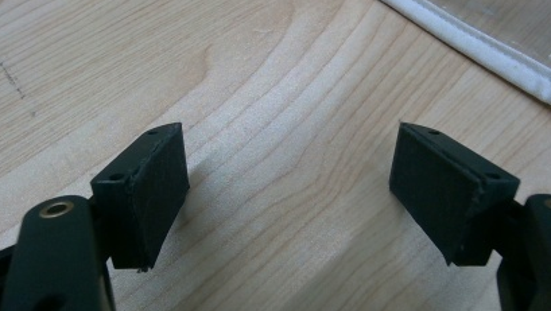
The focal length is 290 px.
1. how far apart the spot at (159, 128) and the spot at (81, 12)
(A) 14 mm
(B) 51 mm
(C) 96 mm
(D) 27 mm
C
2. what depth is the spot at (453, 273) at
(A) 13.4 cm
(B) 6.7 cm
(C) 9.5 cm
C
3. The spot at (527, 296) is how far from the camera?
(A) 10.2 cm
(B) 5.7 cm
B
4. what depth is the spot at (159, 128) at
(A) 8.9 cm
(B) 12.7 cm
A
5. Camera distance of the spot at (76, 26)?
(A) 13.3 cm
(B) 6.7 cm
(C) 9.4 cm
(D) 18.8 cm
A
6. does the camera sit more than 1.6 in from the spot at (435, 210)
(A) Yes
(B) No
A
